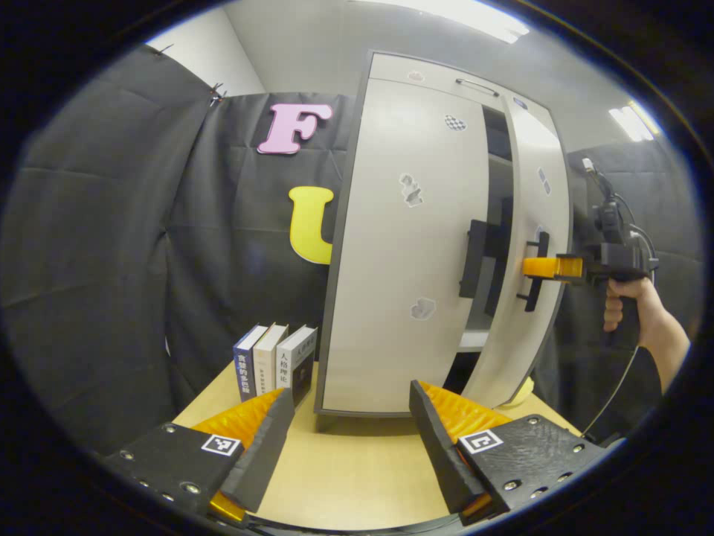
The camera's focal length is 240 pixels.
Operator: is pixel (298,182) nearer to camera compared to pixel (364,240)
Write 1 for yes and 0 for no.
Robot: 0
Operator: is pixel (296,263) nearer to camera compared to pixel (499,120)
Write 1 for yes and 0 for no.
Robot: 0
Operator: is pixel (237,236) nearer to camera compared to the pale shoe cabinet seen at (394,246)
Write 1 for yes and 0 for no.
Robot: 0
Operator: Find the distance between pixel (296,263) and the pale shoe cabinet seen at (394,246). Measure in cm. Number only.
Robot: 55.1
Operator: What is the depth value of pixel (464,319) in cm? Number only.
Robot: 43.3
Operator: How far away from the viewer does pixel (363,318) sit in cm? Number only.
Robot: 42.4
